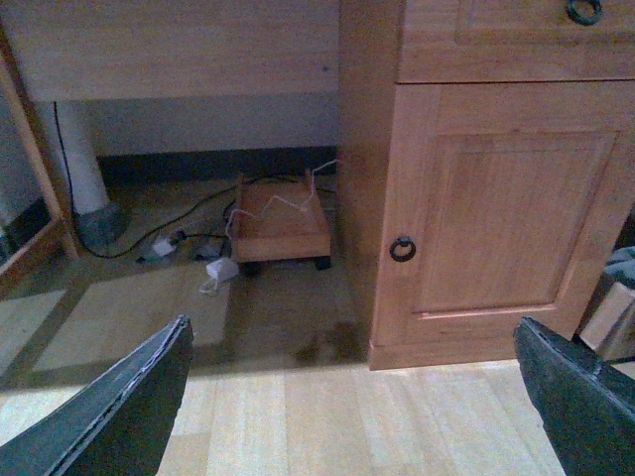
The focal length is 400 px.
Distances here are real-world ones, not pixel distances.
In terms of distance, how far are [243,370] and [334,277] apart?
0.367 metres

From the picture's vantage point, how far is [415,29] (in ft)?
1.546

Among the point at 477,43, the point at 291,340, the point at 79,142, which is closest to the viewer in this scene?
the point at 477,43

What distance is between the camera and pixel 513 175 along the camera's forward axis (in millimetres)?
588

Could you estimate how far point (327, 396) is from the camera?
2.411 feet

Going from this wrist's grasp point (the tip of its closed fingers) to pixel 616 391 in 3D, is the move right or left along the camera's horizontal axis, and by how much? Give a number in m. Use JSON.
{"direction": "right", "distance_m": 0.047}

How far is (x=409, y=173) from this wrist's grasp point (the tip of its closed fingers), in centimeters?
50.0

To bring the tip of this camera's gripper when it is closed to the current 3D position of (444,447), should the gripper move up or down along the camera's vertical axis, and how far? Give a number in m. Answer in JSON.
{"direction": "down", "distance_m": 0.312}

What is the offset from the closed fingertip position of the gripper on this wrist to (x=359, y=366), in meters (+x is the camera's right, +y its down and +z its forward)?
(0.076, 0.227, 0.695)

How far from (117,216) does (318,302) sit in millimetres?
724

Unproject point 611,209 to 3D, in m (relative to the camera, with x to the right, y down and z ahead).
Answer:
(0.475, -0.054, 0.633)

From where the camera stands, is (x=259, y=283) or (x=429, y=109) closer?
(x=429, y=109)

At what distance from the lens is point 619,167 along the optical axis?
1.954 ft

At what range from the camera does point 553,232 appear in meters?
0.647

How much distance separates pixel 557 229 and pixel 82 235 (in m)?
1.227

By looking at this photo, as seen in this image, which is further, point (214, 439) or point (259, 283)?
point (259, 283)

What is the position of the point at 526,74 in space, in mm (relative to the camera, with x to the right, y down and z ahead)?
(271, -219, 509)

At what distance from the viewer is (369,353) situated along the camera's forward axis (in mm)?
748

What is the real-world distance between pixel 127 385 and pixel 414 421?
70.1 cm

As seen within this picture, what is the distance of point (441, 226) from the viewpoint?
0.622 metres

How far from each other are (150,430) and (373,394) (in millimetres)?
713

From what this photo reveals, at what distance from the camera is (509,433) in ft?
2.160

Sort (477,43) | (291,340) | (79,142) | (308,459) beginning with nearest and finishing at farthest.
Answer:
(477,43) → (308,459) → (291,340) → (79,142)

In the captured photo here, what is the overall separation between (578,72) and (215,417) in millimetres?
771

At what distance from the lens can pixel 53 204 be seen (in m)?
1.045

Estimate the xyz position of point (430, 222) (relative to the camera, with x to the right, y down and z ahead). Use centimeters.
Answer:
(17.5, -3.2, 61.6)
